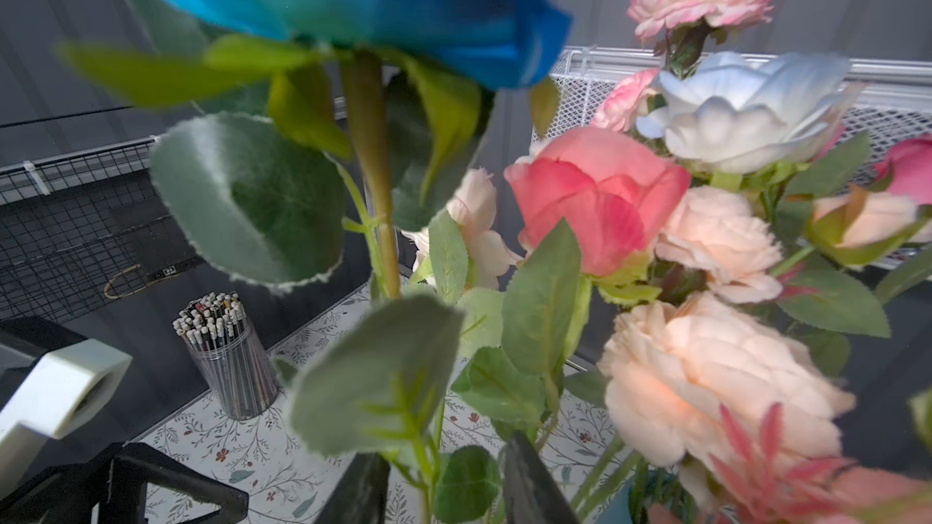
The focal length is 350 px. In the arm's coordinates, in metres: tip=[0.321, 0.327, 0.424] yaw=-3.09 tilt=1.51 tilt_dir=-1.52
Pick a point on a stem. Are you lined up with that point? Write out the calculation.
Stem: at (807, 251)
Going straight down, the gripper lands at: (453, 452)
Offset right in the picture ≈ 0.159 m
Offset up in the picture ≈ 0.079 m
Picture right, in the arm's axes = (cos(yaw), sin(yaw)) = (cos(-3.09), sin(-3.09)) = (-0.999, -0.052)
Picture up, in the arm's axes = (-sin(yaw), cos(yaw)) = (0.052, -0.999)
Move = offset right × picture right + offset up × picture up = 0.159 × (-0.999, -0.052) + 0.079 × (0.052, -0.999) = (-0.155, -0.087) m
New position = tip + move = (0.321, 0.327) + (-0.155, -0.087) = (0.166, 0.240) m
Distance to move = √((-0.155)² + (-0.087)²) = 0.178 m
Lined up (within 0.02 m)? 0.178 ≥ 0.02, so no
